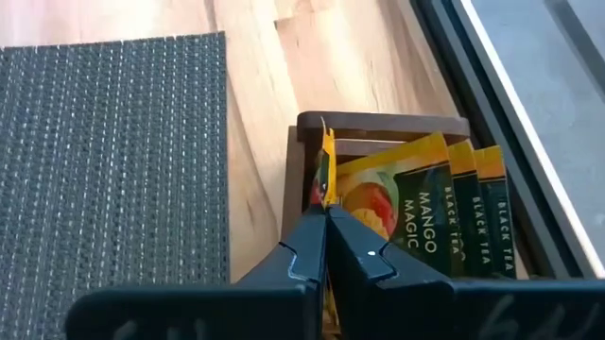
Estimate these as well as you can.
How far is the spot at pixel 155,135 from where the picture was taken, in cm? Number only.
18.7
Distance from camera to the spot at pixel 250,211: does it exceed 10 cm? Return a boolean.
True
How far is it from the spot at pixel 155,135 over to the spot at pixel 250,211, in cm? Number only.
7.5
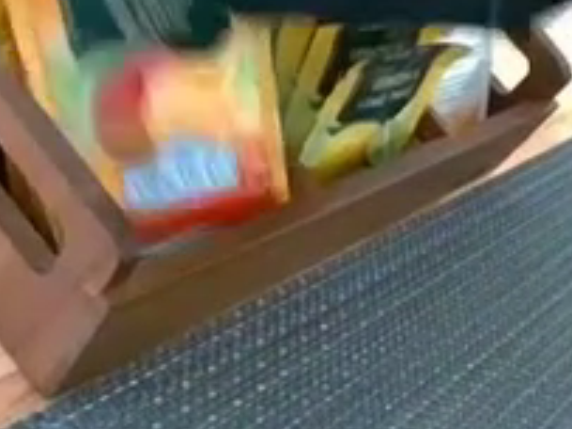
How far is the wooden tray seen at 38,227 from where the picture was taken, in cm? Number only.
24.8
Distance from camera to the spot at pixel 128,317: does it exceed 32 cm? Return a boolean.
False
How far is it from the spot at pixel 139,297 over to the spot at pixel 128,317, in cm? Number only.
1.1
